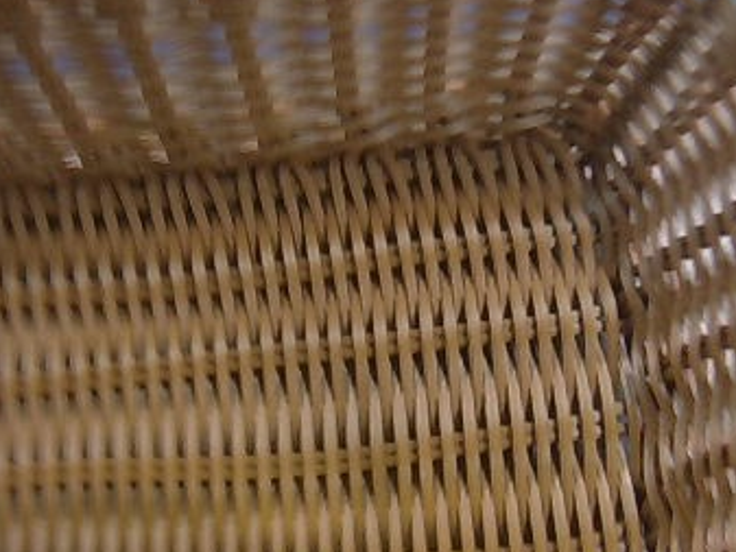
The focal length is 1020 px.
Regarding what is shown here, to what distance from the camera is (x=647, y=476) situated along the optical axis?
0.730ft

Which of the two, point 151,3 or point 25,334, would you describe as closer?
point 151,3

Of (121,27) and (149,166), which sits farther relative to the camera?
(149,166)

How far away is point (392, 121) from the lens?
240mm

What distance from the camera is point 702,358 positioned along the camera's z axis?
214 millimetres

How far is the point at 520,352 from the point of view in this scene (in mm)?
232

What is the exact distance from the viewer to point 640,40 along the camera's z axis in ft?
0.737

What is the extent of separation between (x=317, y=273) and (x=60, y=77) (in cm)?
7.1

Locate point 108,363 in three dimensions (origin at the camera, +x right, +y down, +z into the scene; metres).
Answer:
(-0.059, 0.020, 0.231)

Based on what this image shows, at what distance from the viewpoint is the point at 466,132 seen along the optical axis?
0.805 feet

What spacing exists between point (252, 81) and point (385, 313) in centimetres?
6.0

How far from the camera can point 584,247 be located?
0.240 meters

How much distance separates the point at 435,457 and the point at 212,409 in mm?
52

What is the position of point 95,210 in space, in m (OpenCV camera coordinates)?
(-0.064, -0.015, 0.241)

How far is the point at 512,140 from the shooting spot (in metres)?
0.247

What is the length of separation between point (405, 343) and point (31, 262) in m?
0.088

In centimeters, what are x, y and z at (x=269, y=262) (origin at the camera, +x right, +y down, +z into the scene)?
(-2.3, -0.3, 23.9)

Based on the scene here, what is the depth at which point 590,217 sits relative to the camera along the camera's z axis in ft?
0.794

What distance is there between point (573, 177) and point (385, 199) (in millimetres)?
45

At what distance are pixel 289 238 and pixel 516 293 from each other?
55mm
